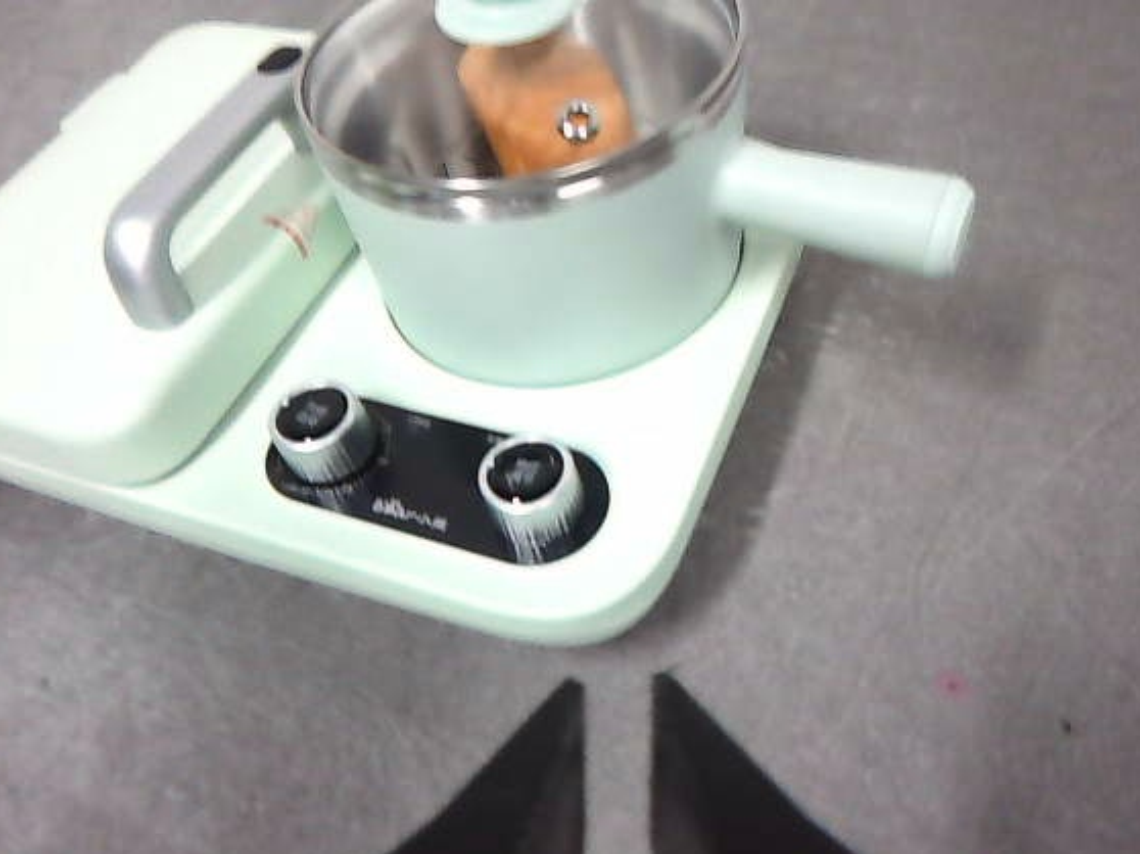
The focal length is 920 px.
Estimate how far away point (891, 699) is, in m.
0.32
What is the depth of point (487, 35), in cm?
30.0
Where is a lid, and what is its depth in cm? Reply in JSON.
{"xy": [436, 101], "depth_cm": 35.6}
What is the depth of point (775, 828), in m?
0.08
